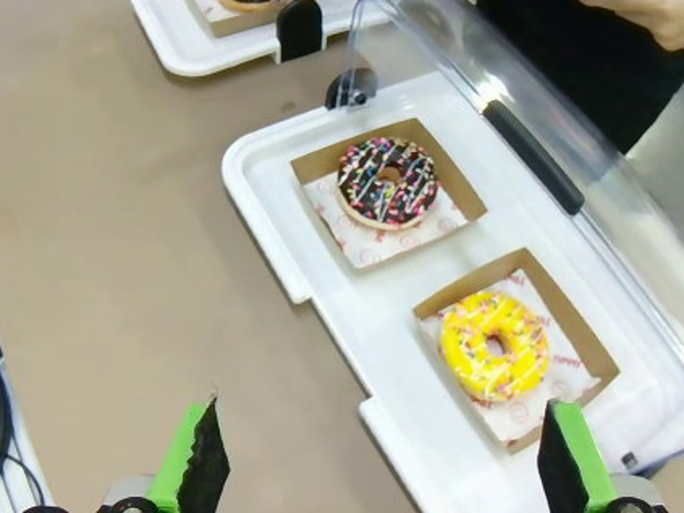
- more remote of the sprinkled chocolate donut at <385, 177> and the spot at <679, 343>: The sprinkled chocolate donut at <385, 177>
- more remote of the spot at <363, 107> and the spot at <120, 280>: The spot at <363, 107>
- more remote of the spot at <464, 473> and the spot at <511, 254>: The spot at <511, 254>
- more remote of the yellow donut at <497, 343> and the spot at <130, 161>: The spot at <130, 161>
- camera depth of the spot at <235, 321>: 49 cm
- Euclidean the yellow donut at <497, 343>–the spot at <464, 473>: 11 cm
